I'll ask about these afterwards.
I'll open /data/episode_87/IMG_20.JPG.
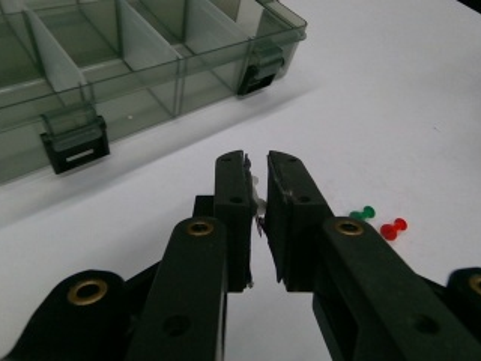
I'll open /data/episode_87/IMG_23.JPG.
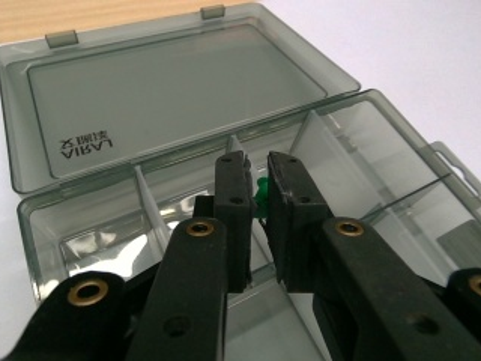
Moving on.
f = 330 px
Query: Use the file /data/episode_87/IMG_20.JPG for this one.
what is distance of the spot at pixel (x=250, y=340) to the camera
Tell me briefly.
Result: The spot at pixel (x=250, y=340) sits 0.131 m from the camera.
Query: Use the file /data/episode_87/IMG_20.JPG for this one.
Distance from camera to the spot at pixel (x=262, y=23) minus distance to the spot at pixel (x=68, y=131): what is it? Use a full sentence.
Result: The distance from the camera to the spot at pixel (x=262, y=23) minus the distance to the spot at pixel (x=68, y=131) comes out to 0.096 m.
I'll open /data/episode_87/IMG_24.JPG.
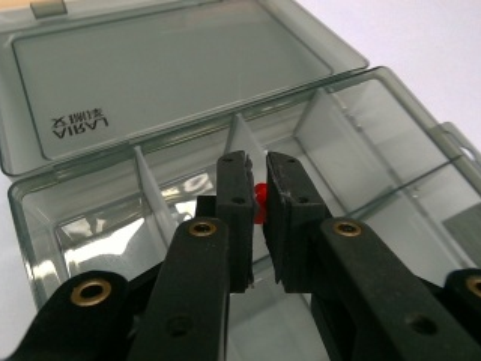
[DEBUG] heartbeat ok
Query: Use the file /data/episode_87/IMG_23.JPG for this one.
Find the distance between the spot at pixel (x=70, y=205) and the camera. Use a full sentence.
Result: Looking through the camera, the spot at pixel (x=70, y=205) is about 0.148 m away.
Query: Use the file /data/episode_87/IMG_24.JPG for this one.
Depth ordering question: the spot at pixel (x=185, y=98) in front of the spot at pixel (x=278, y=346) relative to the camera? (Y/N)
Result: N
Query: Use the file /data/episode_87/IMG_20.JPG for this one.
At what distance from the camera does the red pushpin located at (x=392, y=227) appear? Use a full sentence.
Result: The picture puts the red pushpin located at (x=392, y=227) at a depth of 0.173 m.
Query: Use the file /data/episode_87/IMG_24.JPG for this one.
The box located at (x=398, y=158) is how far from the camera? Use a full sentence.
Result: The distance between the lens and the box located at (x=398, y=158) is 0.189 m.
